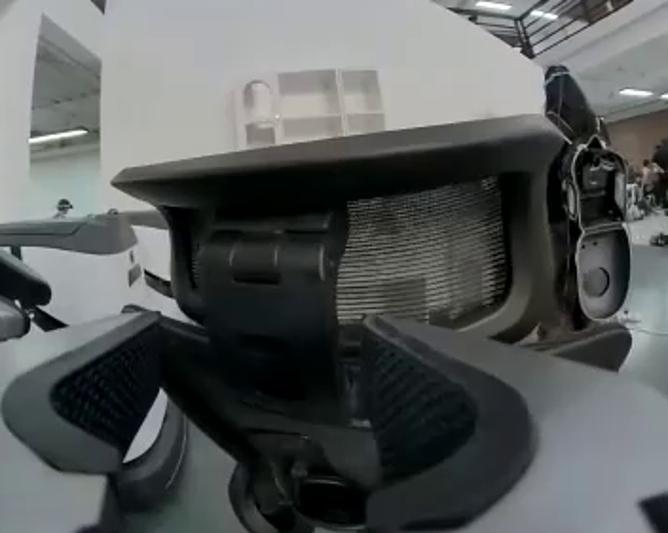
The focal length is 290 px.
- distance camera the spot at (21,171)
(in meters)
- Roughly 0.835 meters from the viewpoint.
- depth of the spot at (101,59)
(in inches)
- Its depth is about 53.0 inches.
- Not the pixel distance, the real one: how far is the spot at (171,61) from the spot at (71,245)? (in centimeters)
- Around 173.3 centimeters, point to point.
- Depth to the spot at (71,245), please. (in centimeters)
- 60.2 centimeters, roughly.
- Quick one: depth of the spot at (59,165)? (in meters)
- Its depth is about 2.740 meters.
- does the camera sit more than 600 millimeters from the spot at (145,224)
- yes
